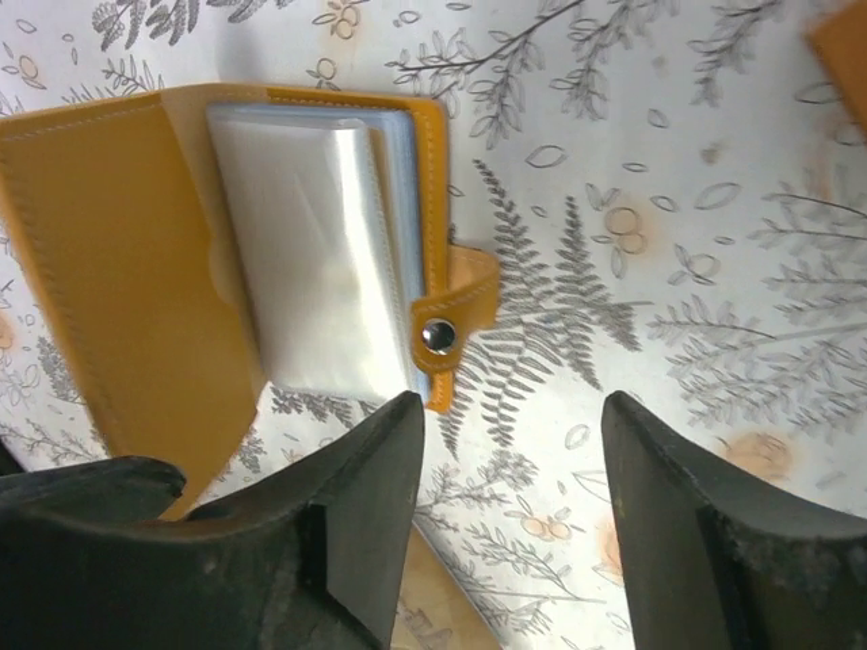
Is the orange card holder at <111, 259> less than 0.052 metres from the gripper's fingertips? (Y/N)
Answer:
N
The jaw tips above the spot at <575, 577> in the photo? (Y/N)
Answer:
Y
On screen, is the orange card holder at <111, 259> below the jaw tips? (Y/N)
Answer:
N
